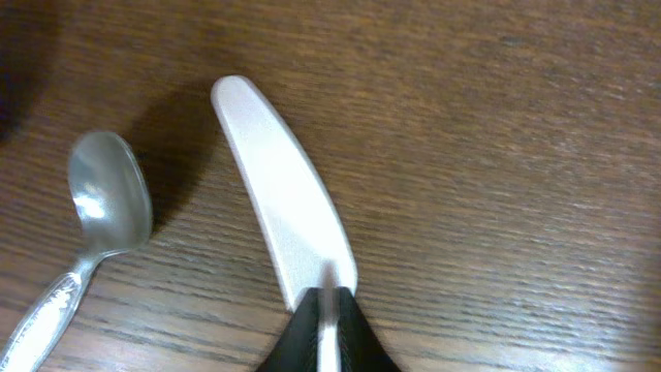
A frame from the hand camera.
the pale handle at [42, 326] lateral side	left
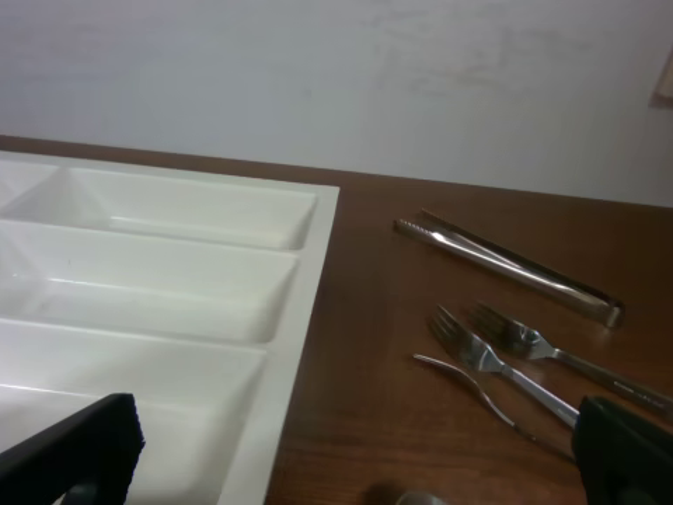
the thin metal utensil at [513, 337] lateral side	right
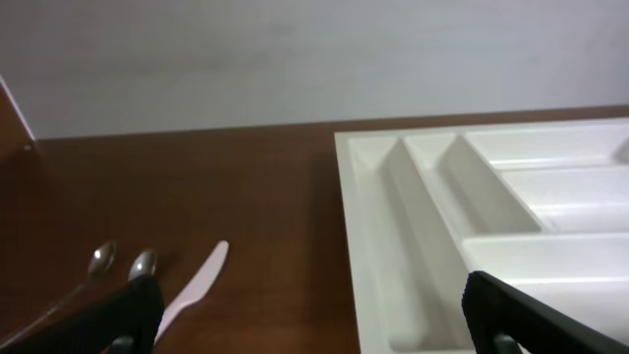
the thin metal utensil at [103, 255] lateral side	left
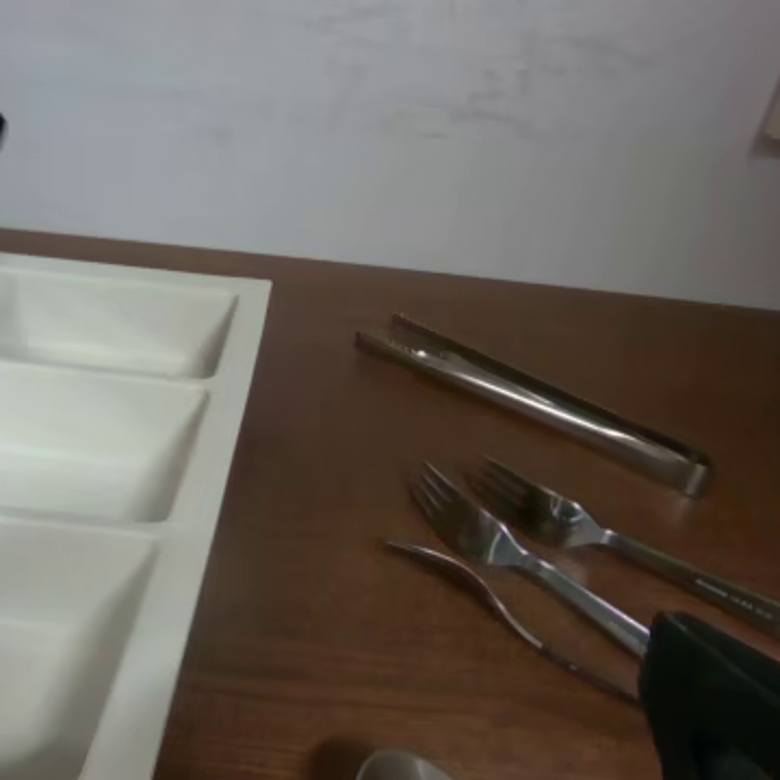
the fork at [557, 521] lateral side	right
